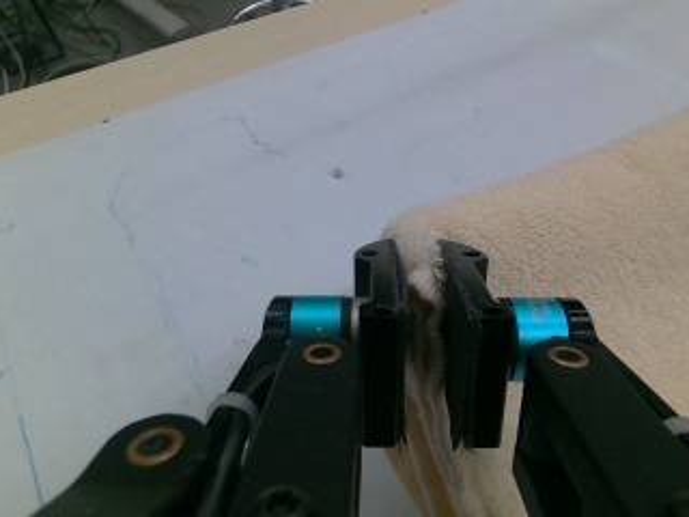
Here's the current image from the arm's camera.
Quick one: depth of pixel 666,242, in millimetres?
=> Approximately 164 mm.
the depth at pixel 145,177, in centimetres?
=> 21.7 cm or so.
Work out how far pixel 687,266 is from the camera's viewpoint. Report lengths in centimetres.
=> Close to 16.6 cm.
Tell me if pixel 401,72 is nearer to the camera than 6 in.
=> no
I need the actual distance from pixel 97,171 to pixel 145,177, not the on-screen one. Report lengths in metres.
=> About 0.023 m, straight-line.
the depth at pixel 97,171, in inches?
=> 8.6 in or so.
